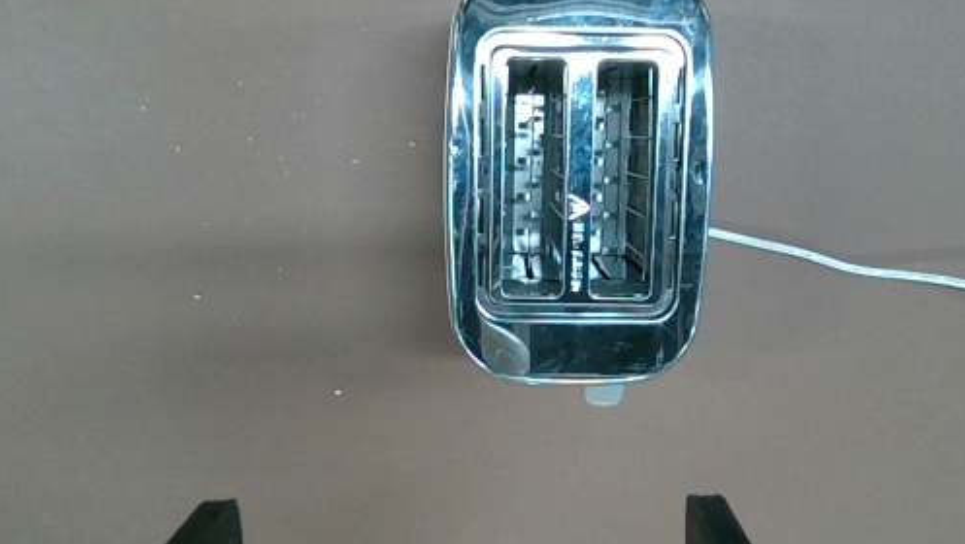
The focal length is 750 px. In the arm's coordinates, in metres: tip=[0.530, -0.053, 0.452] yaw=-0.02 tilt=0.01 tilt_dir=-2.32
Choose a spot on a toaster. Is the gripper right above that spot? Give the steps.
Toaster: pixel (581, 220)
Where the gripper would land: (494, 277)
Error right in the image ~ 0.051 m
Error up in the image ~ 0.033 m
Image right, in the arm's axes = (cos(yaw), sin(yaw)) = (cos(-0.02), sin(-0.02)) = (1.000, -0.020)
Image up, in the arm's axes = (-sin(yaw), cos(yaw)) = (0.020, 1.000)
Move = error right * image right + error up * image up = 0.051 * (1.000, -0.020) + 0.033 * (0.020, 1.000) = (0.052, 0.032) m
New position = tip + move = (0.530, -0.053) + (0.052, 0.032) = (0.582, -0.021) m
Distance to move = sqrt(0.052**2 + 0.032**2) = 0.061 m
Lined up (within 0.02 m)? 0.061 >= 0.02, so no
